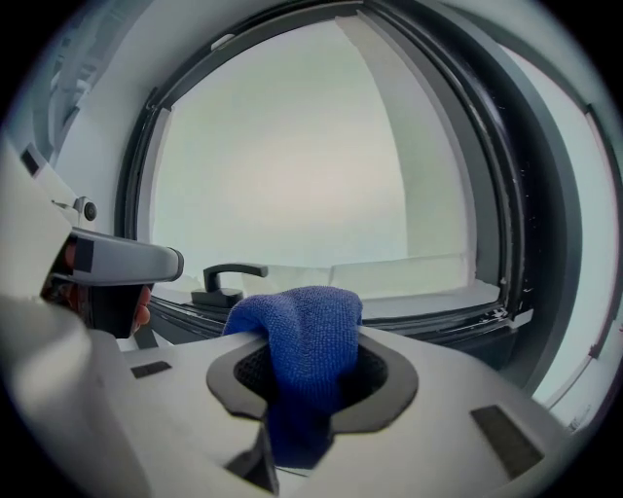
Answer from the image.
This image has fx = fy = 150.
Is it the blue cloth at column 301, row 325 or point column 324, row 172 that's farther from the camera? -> Point column 324, row 172
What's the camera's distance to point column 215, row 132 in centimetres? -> 23.7 cm
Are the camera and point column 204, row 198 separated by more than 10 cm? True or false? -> True
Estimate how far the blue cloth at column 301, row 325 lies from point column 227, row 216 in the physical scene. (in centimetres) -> 23.5 cm
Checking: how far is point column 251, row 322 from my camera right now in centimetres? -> 8.2 cm
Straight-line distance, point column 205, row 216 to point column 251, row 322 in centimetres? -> 26.1 cm
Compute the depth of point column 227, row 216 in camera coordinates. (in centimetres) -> 23.2 cm
